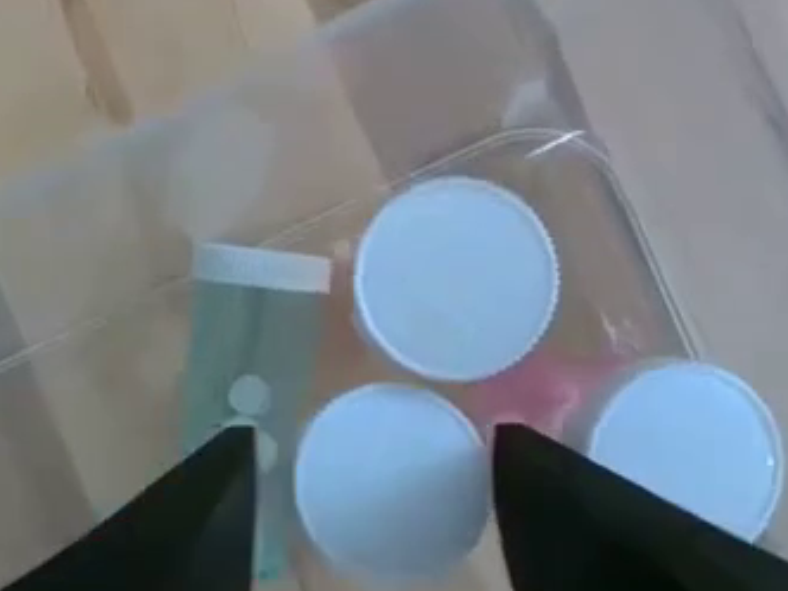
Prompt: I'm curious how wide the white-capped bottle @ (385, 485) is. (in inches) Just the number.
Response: 1.0

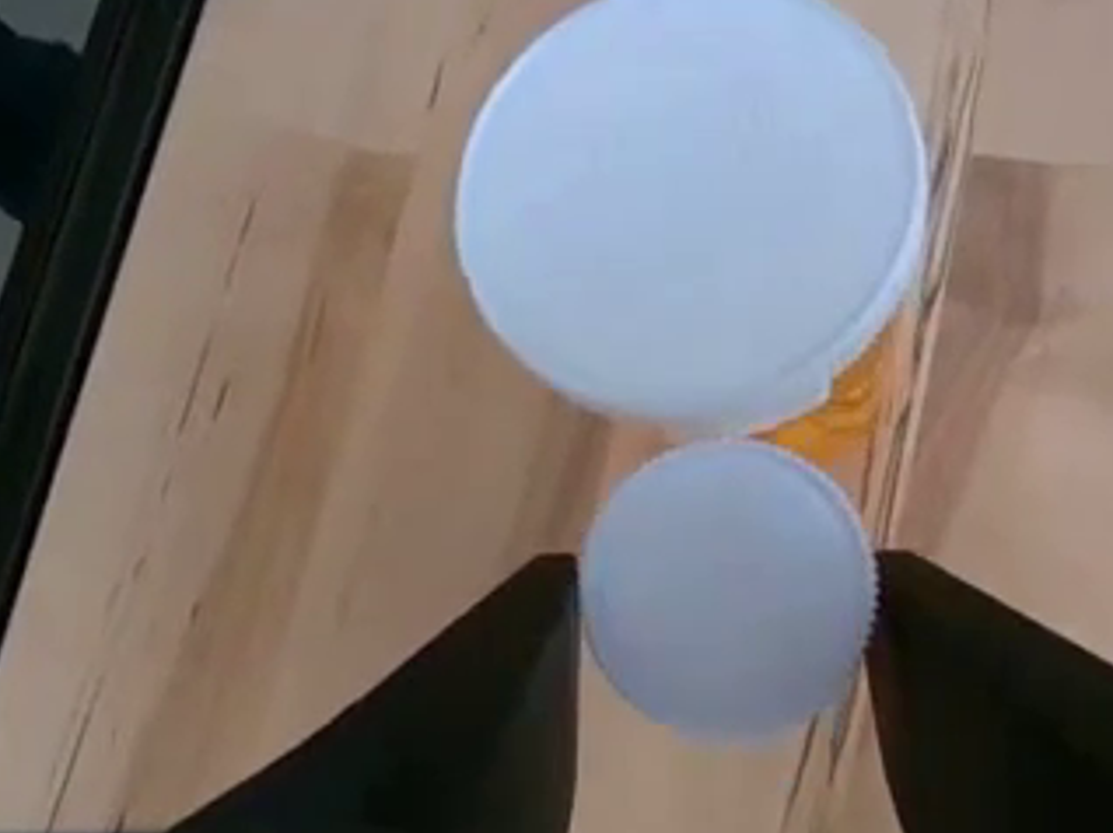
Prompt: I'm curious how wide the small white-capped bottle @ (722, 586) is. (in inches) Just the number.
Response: 1.0

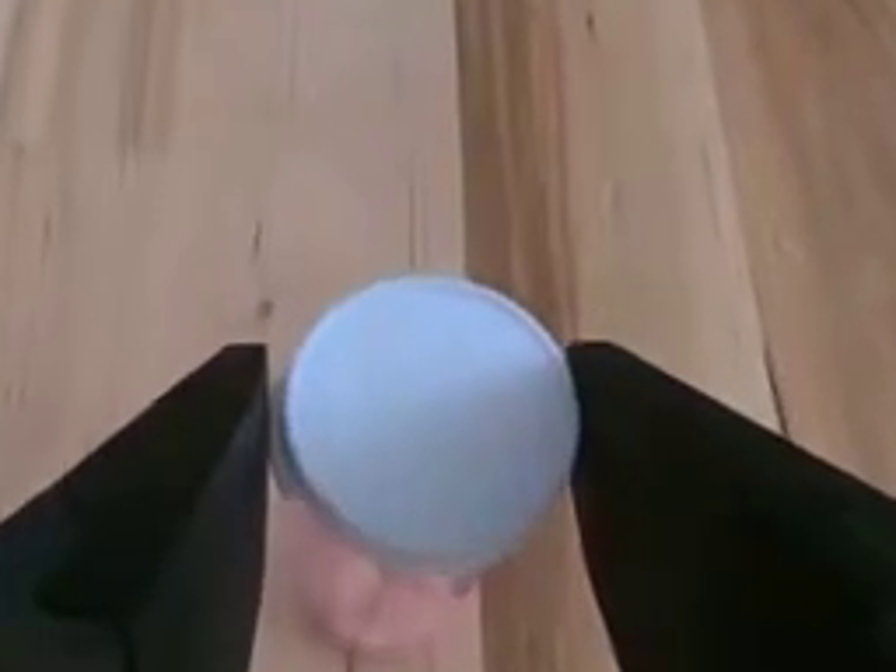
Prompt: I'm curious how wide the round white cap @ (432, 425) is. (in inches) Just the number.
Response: 1.0

